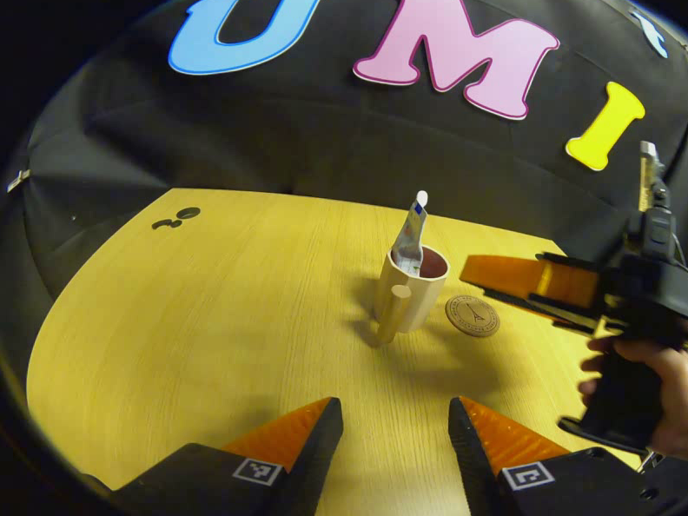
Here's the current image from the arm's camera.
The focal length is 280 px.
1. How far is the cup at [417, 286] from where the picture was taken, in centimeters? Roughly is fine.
about 29 cm
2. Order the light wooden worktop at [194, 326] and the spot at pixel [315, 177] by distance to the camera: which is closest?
the light wooden worktop at [194, 326]
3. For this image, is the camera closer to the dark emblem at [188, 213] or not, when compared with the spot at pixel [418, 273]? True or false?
false
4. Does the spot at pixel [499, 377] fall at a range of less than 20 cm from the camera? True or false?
false
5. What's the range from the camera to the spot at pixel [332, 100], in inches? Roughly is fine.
about 17 in
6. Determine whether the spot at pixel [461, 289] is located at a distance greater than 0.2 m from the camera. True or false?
true
